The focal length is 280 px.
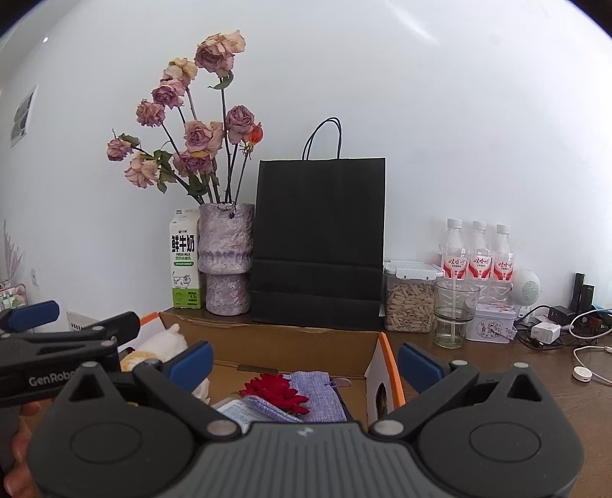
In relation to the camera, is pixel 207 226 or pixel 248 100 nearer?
pixel 207 226

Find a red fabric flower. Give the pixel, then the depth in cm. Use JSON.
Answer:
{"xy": [273, 389], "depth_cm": 22.6}

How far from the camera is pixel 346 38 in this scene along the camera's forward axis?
513 millimetres

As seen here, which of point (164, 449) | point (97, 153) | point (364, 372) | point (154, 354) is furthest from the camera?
point (97, 153)

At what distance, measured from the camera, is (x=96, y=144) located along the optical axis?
726 millimetres

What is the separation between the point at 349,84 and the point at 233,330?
0.578m

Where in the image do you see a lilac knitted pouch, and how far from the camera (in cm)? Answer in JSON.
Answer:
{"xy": [317, 394], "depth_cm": 25.9}

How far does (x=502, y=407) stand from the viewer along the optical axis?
0.177 ft

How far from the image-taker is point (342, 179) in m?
0.499

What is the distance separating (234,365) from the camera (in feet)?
1.244

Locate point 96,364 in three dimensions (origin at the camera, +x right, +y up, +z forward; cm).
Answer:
(-6.9, -2.9, 7.2)

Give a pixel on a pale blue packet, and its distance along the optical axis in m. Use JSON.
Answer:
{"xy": [235, 410], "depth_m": 0.193}

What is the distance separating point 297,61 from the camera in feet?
1.811

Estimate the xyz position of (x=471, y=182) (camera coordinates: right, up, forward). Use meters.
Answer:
(0.364, 0.209, 0.529)

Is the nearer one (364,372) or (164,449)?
(164,449)

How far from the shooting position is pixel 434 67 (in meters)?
0.487

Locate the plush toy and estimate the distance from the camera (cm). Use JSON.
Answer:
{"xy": [164, 341], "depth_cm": 30.7}

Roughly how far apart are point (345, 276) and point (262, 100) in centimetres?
46.9

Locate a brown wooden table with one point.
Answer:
(565, 403)

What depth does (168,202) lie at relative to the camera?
2.291 ft

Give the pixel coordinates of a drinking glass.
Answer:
[455,312]

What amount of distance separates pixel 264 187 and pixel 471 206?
446mm

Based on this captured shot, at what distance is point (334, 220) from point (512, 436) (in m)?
0.488
